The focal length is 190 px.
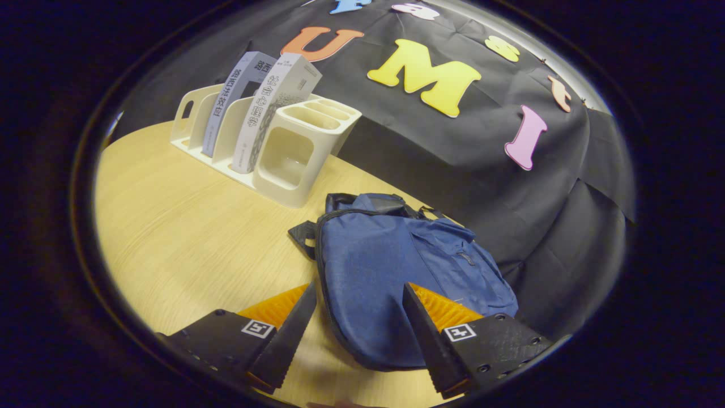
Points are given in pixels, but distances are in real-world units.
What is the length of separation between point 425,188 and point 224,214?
2.075 feet

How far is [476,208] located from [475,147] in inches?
10.75

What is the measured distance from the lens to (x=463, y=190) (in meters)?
0.621

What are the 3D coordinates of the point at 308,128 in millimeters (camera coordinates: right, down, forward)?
(-69, -144, 221)

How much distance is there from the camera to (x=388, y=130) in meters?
0.561

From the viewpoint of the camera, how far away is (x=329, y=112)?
0.328m

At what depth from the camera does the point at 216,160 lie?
274 mm

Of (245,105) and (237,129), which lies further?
(237,129)

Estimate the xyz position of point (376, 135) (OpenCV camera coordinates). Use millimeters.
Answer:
(59, -334, 581)

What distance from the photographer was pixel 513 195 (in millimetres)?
564

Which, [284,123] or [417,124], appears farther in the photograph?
[417,124]

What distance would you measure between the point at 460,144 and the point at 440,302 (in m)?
0.639

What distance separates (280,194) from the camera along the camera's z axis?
292 millimetres

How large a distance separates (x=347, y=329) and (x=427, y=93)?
743 millimetres

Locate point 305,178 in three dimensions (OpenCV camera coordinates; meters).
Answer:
(-0.084, -0.076, 0.278)

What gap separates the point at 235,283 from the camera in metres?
0.165

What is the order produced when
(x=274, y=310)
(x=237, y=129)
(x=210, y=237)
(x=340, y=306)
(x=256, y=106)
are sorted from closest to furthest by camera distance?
1. (x=274, y=310)
2. (x=340, y=306)
3. (x=210, y=237)
4. (x=256, y=106)
5. (x=237, y=129)

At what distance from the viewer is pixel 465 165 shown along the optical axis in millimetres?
567

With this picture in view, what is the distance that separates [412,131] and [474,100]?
305mm

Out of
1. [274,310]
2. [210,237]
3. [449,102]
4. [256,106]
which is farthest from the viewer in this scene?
[449,102]

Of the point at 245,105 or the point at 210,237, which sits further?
the point at 245,105

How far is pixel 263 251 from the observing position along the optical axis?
215 millimetres

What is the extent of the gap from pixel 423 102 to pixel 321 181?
0.477 metres
